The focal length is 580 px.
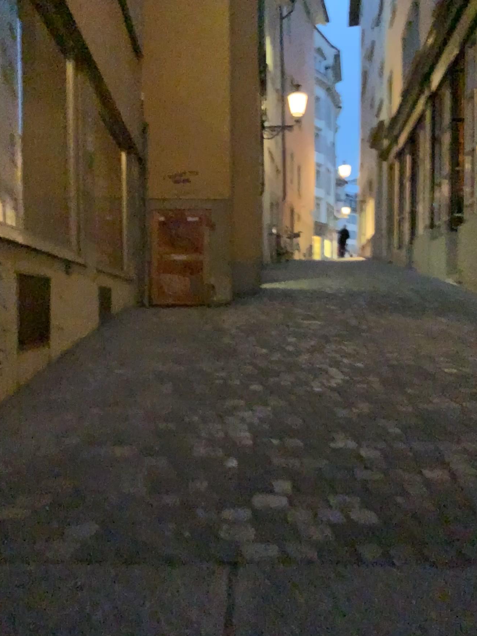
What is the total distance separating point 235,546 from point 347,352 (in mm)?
2906

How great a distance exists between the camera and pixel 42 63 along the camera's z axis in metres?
4.18

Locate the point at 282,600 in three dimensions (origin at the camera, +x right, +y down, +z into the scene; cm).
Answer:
(10, 63, 130)

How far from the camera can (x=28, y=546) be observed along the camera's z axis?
61.9 inches

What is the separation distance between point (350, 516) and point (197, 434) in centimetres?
92

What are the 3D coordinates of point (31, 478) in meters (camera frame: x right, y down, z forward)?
(-0.72, 0.55, 2.03)

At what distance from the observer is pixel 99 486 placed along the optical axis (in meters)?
1.95

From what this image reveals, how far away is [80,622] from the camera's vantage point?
1.22 meters

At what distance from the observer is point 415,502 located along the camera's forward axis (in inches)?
71.8

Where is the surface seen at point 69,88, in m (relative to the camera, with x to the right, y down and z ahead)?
(-1.34, -1.83, 4.65)

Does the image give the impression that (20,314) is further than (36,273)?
No

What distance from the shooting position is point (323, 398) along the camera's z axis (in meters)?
3.04

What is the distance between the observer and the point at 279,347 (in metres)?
4.56

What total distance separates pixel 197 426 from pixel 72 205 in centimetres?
281

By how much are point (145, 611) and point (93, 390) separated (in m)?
2.03

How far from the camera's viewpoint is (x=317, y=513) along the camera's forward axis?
5.75ft

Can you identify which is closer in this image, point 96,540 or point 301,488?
point 96,540

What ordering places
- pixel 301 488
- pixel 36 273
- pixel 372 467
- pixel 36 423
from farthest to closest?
pixel 36 273 > pixel 36 423 > pixel 372 467 > pixel 301 488

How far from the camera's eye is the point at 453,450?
7.49 feet

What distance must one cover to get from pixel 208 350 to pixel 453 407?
202cm

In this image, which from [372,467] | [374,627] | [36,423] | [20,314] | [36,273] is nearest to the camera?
[374,627]

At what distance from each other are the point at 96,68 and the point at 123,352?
2262 mm

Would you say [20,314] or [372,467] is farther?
[20,314]
